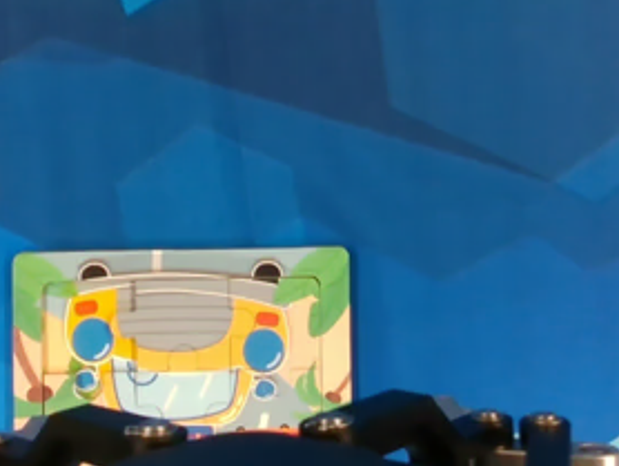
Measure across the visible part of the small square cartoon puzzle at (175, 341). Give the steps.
True span: about 14.9 cm
Opposite edges: (12, 344), (350, 339)
Apparent span = sqrt((350 - 12)^2 + (344 - 339)^2) = 338 px
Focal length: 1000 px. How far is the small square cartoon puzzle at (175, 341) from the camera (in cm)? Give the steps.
Distance from the camera = focal length * true span / apparent span = 1000 * 14.9 / 338 = 44.1 cm
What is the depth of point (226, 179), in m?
0.444
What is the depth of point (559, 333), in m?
0.448
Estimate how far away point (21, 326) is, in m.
0.441
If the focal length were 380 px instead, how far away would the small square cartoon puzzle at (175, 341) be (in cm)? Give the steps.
Distance from the camera = focal length * true span / apparent span = 380 * 14.9 / 338 = 16.8 cm
